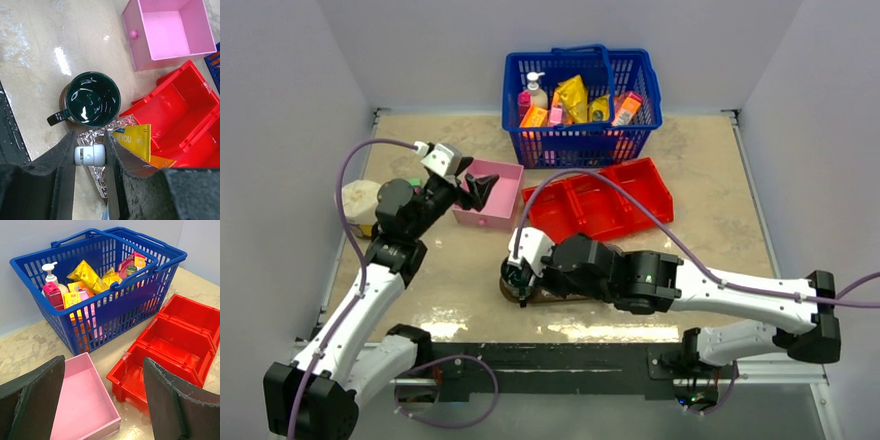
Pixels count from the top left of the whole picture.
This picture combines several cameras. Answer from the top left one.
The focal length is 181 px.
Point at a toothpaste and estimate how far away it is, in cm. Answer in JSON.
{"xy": [89, 156], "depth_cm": 12.0}
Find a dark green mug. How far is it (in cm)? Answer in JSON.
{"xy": [91, 98], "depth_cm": 35.6}
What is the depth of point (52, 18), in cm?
39.5
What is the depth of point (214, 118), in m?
0.363
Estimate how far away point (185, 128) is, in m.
0.380
